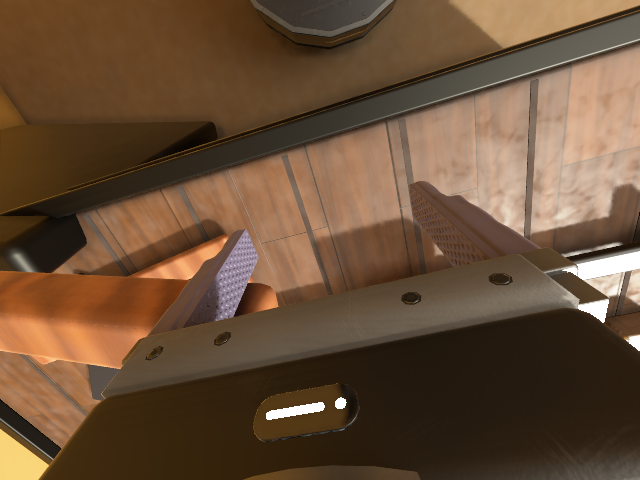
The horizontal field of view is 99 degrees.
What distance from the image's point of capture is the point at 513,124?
41.6cm

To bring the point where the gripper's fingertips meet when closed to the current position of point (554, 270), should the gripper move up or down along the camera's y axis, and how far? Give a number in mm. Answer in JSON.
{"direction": "down", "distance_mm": 20}

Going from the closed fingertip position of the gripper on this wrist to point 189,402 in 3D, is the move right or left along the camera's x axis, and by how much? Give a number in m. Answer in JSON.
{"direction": "left", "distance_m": 0.033}

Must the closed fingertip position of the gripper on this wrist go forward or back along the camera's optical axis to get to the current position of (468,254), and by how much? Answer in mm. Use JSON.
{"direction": "back", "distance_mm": 80}

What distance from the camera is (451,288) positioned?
0.216 feet

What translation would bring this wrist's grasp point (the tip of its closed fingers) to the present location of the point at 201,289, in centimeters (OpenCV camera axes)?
(-6.1, 3.4, -5.9)

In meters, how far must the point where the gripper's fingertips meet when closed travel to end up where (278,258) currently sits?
0.35

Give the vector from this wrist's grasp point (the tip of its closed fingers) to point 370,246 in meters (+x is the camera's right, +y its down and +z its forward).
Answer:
(0.088, 0.024, 0.326)

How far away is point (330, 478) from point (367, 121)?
41.4 centimetres

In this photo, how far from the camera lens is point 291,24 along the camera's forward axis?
2.597 ft

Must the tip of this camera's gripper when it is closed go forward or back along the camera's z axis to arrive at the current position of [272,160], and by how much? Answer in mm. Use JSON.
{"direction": "forward", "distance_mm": 259}

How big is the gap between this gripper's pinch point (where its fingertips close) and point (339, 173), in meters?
0.29

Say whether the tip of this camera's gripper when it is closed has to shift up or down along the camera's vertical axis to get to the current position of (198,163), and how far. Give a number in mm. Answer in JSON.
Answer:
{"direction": "up", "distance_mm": 106}

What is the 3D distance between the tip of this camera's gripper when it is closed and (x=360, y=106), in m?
0.27

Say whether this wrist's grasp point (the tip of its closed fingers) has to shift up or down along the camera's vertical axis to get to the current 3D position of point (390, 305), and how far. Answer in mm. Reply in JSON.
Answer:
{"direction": "down", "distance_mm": 27}

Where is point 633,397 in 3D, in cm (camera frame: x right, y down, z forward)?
(4.2, 2.1, 3.7)

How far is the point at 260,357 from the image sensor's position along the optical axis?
0.06 metres

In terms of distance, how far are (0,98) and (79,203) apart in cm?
118.4

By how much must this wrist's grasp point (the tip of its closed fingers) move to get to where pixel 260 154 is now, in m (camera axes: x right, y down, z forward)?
(-0.096, -0.118, 0.228)

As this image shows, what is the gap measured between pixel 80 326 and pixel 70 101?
1.43 m
